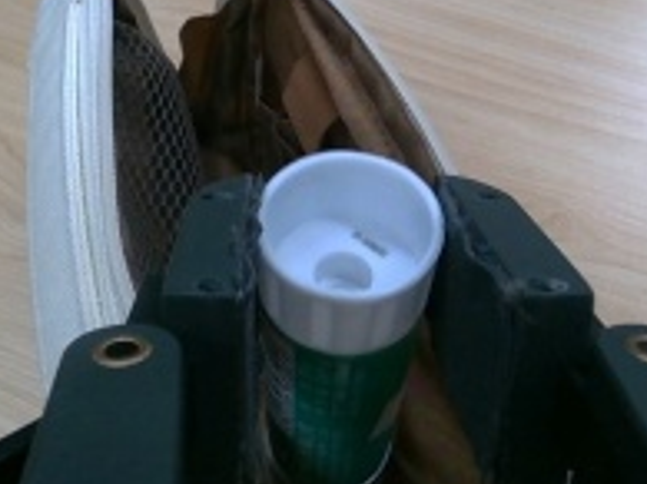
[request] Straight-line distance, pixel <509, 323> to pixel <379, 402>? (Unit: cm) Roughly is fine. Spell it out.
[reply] Four centimetres.
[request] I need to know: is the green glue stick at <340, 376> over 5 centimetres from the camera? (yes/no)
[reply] Yes.
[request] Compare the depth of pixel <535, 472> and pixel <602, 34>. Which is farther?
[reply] Pixel <602, 34>.
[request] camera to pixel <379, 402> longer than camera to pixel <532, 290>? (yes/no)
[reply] Yes.
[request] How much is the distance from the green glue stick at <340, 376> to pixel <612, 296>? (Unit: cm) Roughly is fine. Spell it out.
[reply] Eighteen centimetres.
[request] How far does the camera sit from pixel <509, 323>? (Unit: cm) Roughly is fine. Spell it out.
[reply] Eight centimetres.
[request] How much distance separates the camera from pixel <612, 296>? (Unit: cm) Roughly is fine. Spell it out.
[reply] Twenty-five centimetres.
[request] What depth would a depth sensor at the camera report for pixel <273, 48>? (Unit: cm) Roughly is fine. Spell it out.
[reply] Twenty-two centimetres.
